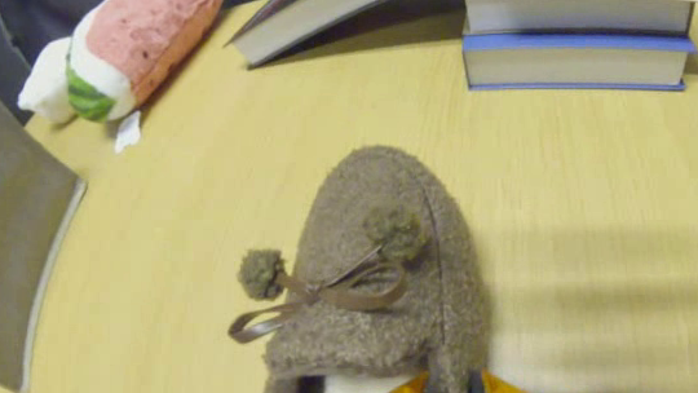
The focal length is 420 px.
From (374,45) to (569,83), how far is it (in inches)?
7.52

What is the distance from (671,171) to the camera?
0.190 m

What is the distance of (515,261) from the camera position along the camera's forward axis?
0.192 m

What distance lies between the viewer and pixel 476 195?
22.8 cm

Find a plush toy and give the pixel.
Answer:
(132, 39)

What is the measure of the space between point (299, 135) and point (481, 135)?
0.457 ft

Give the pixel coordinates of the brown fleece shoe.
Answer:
(383, 279)

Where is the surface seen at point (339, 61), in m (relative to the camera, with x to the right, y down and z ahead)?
(-0.015, -0.143, 0.374)

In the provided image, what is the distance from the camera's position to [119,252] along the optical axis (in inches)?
12.16

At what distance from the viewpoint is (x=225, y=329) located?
0.733ft

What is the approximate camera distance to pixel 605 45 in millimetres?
219

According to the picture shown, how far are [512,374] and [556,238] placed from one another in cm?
8.4

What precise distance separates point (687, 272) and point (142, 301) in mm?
336

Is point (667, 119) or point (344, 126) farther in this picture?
point (344, 126)

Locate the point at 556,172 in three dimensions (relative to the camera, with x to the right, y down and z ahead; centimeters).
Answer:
(11.9, -1.6, 21.9)

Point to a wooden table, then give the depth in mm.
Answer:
[670,266], 157 mm

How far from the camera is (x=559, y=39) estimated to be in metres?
0.235

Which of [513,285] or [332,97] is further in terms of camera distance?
[332,97]

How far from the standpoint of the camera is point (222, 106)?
39.6 cm

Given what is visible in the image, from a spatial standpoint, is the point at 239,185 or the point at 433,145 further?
the point at 239,185
